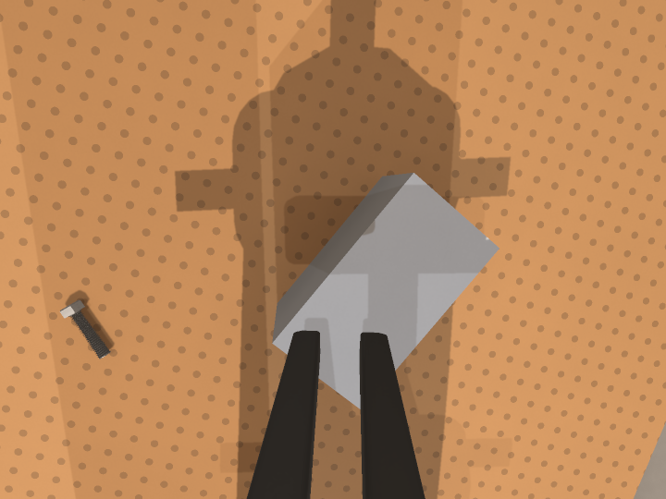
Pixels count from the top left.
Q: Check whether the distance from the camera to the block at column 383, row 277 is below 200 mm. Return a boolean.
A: True
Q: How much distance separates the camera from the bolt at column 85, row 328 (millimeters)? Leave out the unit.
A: 170
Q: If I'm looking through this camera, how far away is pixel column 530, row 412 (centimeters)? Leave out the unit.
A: 19.8
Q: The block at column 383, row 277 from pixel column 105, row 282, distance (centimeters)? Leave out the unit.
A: 11.1
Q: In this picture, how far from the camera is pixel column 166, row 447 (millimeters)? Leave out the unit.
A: 185
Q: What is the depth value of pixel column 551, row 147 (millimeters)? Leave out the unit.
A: 182
